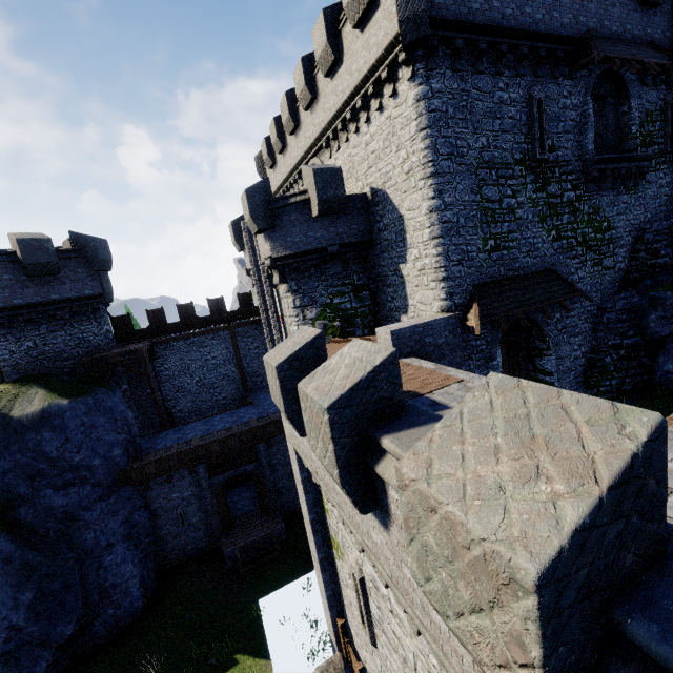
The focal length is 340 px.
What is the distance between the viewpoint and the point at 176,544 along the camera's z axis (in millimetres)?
17062

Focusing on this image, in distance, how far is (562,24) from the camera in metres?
12.6

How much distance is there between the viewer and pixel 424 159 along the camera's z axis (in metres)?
11.7

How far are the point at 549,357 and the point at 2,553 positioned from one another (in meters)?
23.2

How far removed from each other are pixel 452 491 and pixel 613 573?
958 mm

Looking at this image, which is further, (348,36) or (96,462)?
(96,462)

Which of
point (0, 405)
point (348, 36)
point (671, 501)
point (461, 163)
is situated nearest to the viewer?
point (671, 501)

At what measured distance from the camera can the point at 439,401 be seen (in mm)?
7672

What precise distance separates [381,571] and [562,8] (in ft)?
62.4

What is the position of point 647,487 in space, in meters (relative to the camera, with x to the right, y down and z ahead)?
(1.89, 0.92, 2.05)

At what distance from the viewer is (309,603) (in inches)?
643

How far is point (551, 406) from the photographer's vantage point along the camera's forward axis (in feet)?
8.41

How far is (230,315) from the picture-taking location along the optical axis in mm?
24625

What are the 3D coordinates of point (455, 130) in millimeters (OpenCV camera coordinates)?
(4145, -7140, 11688)

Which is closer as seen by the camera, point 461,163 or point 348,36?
point 461,163

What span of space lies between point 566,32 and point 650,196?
9.02 meters

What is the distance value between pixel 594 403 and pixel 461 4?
14095 millimetres

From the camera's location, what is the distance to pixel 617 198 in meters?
15.6

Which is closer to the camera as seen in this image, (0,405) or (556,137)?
(556,137)

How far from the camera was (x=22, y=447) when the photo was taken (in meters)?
14.7

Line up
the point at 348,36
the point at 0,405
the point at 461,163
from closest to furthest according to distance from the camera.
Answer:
the point at 461,163
the point at 348,36
the point at 0,405

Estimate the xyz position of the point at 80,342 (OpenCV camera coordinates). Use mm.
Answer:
(-14208, 321, 18672)

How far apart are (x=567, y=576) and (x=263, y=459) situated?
18.0 metres
